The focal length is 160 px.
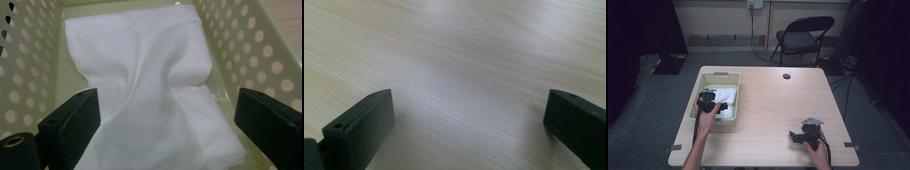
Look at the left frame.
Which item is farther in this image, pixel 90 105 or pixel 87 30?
pixel 87 30

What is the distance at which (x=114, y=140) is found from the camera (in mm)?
114

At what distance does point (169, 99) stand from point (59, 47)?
0.157m

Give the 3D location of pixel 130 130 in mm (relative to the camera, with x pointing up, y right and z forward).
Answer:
(-34, -15, 115)

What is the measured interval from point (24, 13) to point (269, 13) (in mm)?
212

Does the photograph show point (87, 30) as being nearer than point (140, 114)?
No

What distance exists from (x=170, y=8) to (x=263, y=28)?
117 millimetres

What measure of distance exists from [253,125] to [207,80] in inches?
4.34

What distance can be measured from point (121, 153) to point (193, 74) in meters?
0.103

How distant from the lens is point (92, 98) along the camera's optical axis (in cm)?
8.3

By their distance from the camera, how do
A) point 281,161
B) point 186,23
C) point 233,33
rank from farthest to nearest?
point 186,23 > point 233,33 > point 281,161

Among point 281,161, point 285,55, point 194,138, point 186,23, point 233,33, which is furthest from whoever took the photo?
point 186,23

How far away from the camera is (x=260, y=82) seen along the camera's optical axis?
13.3cm

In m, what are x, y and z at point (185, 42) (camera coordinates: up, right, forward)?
(0.047, 0.038, 0.170)

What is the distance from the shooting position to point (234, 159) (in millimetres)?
136

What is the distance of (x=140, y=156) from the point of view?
4.40 inches

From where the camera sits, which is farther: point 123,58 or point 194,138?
point 123,58

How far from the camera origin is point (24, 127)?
122mm

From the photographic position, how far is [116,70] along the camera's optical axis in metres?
0.158

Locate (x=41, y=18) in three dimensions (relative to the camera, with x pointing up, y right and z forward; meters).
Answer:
(0.073, -0.119, 0.170)

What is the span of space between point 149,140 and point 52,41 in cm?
16.3

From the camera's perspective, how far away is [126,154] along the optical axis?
11.1 centimetres

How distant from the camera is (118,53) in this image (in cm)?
16.4
